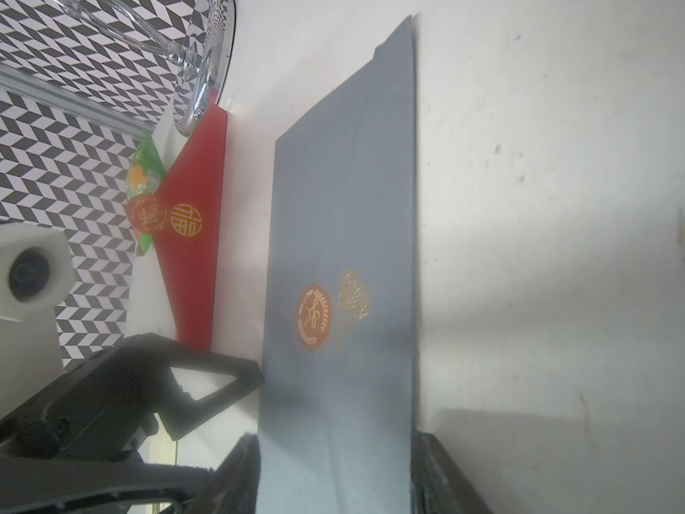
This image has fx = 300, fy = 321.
(1) Sideways, where's the round seal at <315, 304> compared to the fingertips? Measure in centimeters. Use a full sentence.
Solution: Relative to the jaws, the side-to-side position of the round seal at <315, 304> is 0.3 cm left.
(2) From the hand camera, give the round seal at <315, 304>'s vertical offset from the gripper centerline. Measure in centimeters. Use a full sentence.
Solution: To bring the jaws onto the round seal at <315, 304> vertically in the wrist view, the gripper should travel 1.2 cm up.
(3) how far left or right do the fingers have to go to be in line with the grey envelope
Measure in centimeters. Use a full sentence.
Solution: The lateral offset of the grey envelope from the gripper fingertips is 0.6 cm right.
